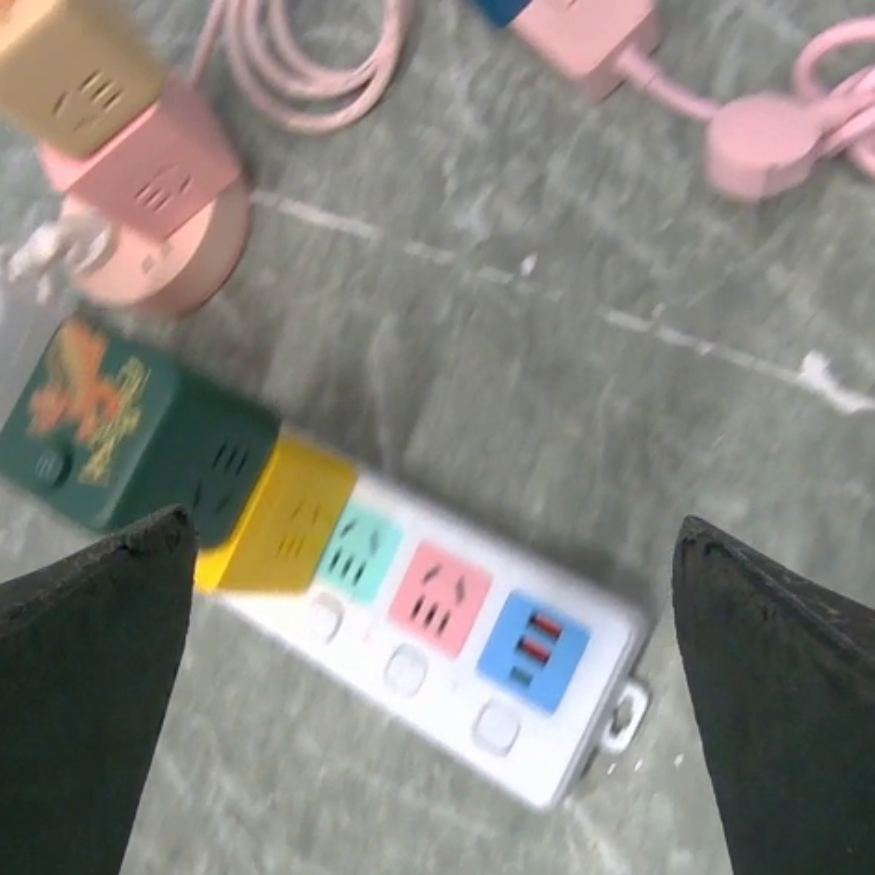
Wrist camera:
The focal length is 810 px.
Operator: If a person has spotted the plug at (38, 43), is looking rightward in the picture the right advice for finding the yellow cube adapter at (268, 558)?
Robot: Yes.
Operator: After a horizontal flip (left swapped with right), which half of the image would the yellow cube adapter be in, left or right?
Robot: Right.
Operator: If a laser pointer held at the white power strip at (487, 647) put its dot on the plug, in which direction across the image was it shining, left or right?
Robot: Left.
